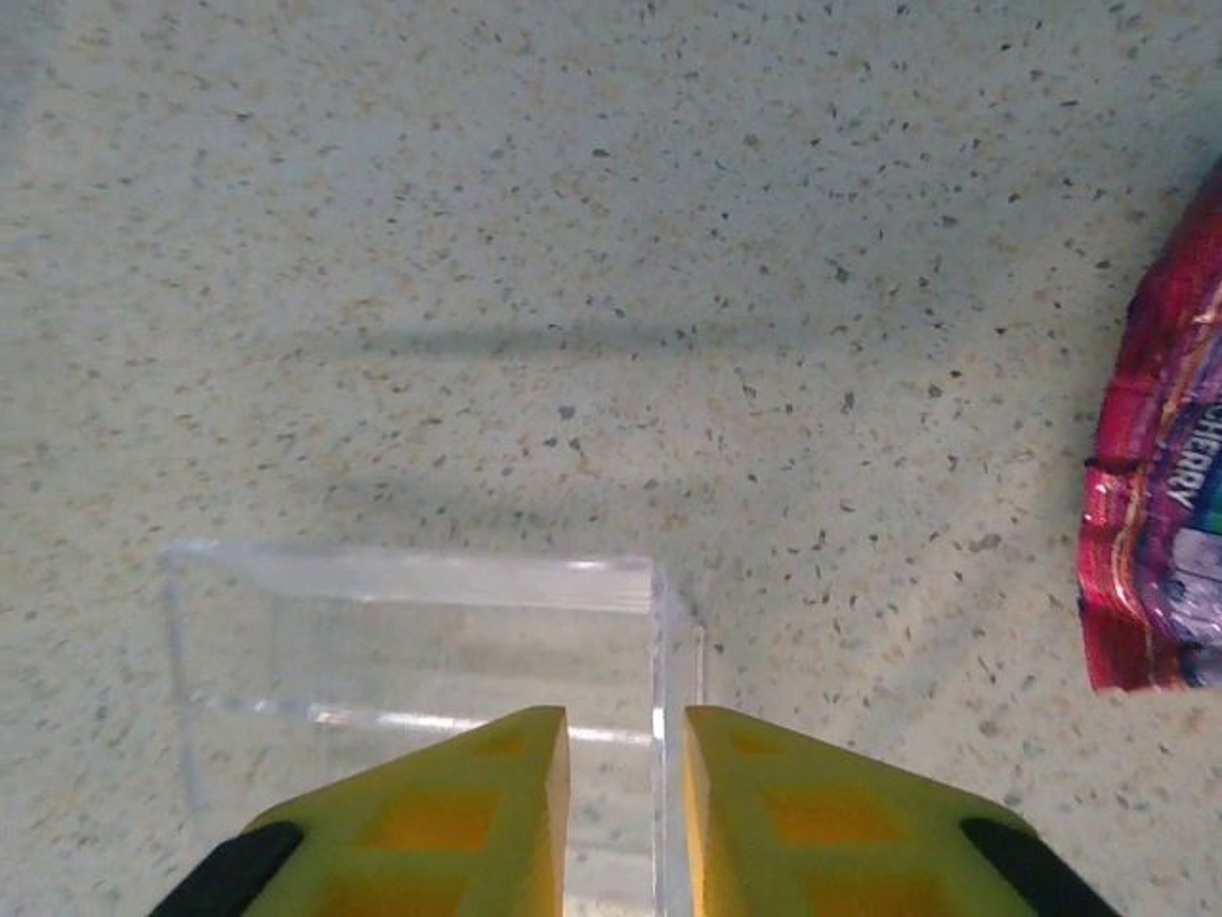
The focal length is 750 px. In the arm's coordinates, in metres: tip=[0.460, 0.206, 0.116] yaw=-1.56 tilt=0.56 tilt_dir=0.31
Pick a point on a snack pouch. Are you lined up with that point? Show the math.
Snack pouch: at (1152, 516)
Spot straight below the gripper: (694, 629)
Gap right in the image ≈ 0.094 m
Gap up in the image ≈ 0.027 m
Image right, in the arm's axes = (cos(yaw), sin(yaw)) = (cos(-1.56), sin(-1.56)) = (0.011, -1.000)
Image up, in the arm's axes = (-sin(yaw), cos(yaw)) = (1.000, 0.011)
Move = gap right × image right + gap up × image up = 0.094 × (0.011, -1.000) + 0.027 × (1.000, 0.011) = (0.028, -0.094) m
Goal = tip + move = (0.460, 0.206) + (0.028, -0.094) = (0.488, 0.112) m
Length of the move = √(0.028² + (-0.094)²) = 0.098 m
Lined up (within 0.02 m)? 0.098 ≥ 0.02, so no
